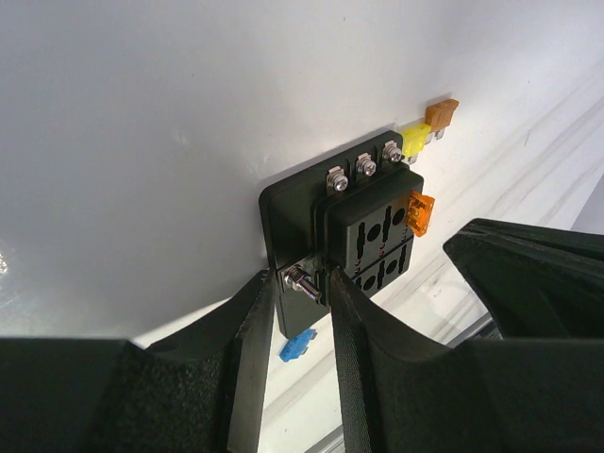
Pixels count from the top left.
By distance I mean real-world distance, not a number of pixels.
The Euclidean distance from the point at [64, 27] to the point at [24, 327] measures 76 millimetres.
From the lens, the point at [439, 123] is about 169 millimetres away.
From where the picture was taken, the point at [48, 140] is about 80 millimetres away.
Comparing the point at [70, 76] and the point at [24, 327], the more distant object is the point at [24, 327].
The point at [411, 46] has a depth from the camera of 136 millimetres.
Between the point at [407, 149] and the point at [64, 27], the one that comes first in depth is the point at [64, 27].
